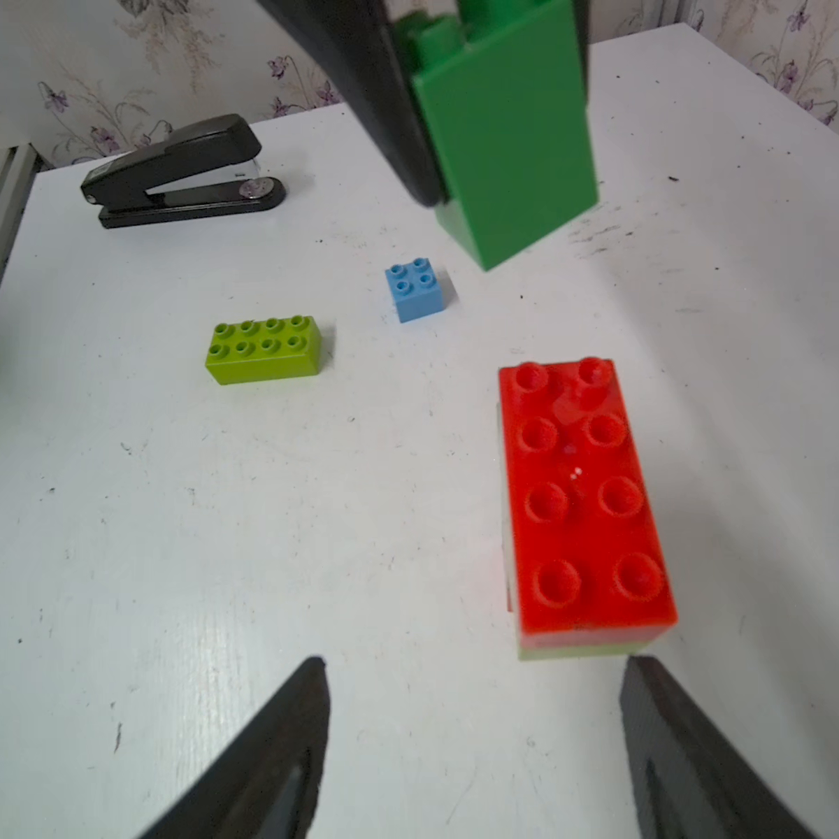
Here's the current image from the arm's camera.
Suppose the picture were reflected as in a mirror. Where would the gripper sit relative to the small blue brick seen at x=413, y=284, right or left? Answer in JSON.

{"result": "left"}

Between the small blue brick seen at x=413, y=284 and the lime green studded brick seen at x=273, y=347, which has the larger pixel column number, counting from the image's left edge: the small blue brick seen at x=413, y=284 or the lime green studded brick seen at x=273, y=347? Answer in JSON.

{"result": "the small blue brick"}

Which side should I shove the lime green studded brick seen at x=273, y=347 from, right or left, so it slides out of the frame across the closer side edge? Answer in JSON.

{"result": "right"}

